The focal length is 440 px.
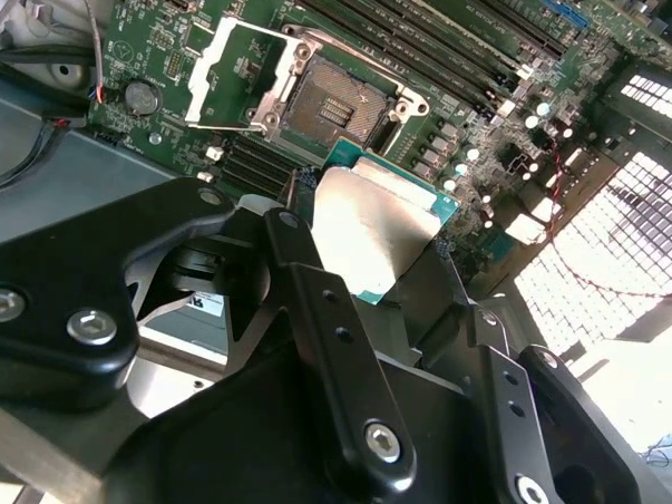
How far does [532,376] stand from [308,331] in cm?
6.5

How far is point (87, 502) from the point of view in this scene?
56 mm

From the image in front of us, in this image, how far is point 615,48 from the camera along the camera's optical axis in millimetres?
264

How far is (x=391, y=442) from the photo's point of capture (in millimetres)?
64

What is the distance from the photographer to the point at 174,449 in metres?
0.055

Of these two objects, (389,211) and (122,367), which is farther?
(389,211)

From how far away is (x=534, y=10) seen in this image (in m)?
0.252

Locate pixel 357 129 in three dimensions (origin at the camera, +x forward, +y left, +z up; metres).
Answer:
(0.289, -0.014, 0.080)

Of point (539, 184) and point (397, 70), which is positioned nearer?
point (397, 70)

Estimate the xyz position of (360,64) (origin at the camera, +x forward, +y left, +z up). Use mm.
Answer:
(268, -15, 114)

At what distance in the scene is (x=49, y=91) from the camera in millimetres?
292

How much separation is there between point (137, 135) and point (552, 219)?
0.934 feet

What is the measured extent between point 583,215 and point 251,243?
9.88 inches

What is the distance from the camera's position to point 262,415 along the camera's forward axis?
0.214 feet

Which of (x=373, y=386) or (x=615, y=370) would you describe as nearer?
(x=373, y=386)

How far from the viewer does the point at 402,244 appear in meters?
0.152

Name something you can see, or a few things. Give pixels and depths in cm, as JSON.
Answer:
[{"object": "cpu", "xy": [369, 225], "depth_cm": 14.7}]

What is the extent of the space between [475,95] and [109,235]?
9.95 inches
